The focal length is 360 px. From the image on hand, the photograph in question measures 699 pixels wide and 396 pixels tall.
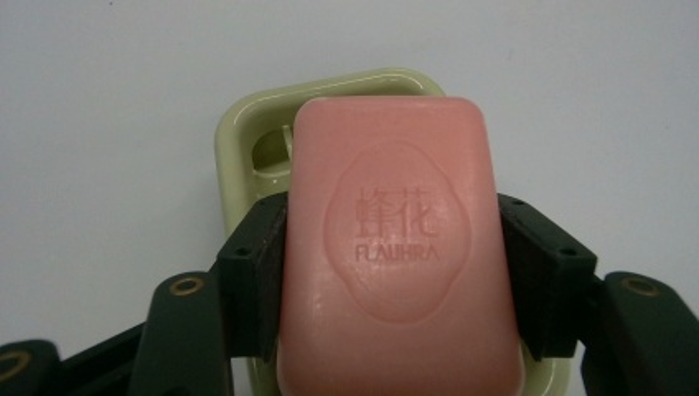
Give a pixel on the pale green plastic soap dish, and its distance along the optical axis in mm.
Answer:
(248,124), 125 mm

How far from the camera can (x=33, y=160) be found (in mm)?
150

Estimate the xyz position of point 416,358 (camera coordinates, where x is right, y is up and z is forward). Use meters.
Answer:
(0.012, -0.029, 0.064)

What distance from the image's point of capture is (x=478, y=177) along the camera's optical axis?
3.01 inches

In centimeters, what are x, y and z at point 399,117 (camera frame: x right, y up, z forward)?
(1.1, 1.8, 8.0)

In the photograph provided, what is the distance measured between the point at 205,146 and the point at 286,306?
108mm

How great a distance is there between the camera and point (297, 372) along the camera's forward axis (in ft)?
0.216

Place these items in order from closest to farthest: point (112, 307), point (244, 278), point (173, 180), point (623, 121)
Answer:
point (244, 278) < point (112, 307) < point (173, 180) < point (623, 121)

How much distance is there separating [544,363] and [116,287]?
0.140 meters

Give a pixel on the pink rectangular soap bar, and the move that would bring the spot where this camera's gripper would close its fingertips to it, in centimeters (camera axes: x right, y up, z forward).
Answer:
(396, 254), offset (-0.1, -0.3, -4.4)

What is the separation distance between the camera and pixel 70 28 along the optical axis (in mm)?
183

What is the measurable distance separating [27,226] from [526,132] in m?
0.213

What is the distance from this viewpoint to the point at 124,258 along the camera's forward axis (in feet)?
0.440

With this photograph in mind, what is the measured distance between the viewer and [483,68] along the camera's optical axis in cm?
18.1

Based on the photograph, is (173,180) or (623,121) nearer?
(173,180)

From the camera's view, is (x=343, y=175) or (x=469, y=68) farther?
(x=469, y=68)

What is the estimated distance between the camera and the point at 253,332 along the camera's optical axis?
6.9 centimetres

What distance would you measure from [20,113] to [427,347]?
19.9cm

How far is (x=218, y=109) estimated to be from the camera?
16.5cm
